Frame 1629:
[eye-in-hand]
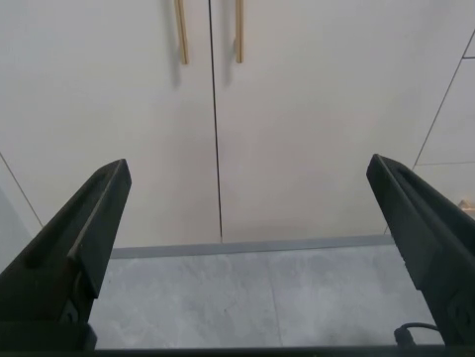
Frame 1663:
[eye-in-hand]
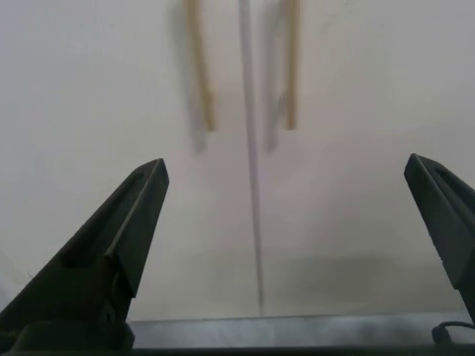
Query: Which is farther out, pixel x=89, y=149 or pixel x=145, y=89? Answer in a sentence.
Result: Of pixel x=89, y=149 and pixel x=145, y=89, the more distant from the viewpoint is pixel x=89, y=149.
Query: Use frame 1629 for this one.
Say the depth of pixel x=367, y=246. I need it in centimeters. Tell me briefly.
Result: Along the camera's viewing axis, pixel x=367, y=246 is 92.8 cm out.
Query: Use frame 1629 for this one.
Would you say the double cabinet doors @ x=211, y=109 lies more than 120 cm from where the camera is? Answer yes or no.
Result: No
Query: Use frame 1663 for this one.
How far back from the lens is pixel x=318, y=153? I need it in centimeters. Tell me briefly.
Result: In camera coordinates, pixel x=318, y=153 has a depth of 36.9 cm.
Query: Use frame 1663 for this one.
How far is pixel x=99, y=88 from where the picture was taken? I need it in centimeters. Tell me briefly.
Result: The photo places pixel x=99, y=88 at a depth of 32.0 cm.
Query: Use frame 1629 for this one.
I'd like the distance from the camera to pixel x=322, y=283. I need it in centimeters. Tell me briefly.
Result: Pixel x=322, y=283 appears at a camera distance of 85.5 cm.
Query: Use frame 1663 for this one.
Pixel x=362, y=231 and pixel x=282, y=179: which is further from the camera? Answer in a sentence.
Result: Depth comparison of pixel x=362, y=231 and pixel x=282, y=179: the farther is pixel x=362, y=231.
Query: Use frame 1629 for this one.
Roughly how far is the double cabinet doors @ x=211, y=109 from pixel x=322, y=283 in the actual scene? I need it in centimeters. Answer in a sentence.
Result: From the double cabinet doors @ x=211, y=109 to pixel x=322, y=283 it is 56.8 cm.
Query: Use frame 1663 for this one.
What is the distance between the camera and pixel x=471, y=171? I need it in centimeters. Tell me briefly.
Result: The distance from the camera to pixel x=471, y=171 is 38.2 cm.
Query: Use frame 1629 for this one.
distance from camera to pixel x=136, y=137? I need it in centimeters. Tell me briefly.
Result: The z-distance from the camera to pixel x=136, y=137 is 58.1 cm.
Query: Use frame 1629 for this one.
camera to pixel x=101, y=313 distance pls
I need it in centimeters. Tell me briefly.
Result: Looking through the camera, pixel x=101, y=313 is about 78.7 cm away.
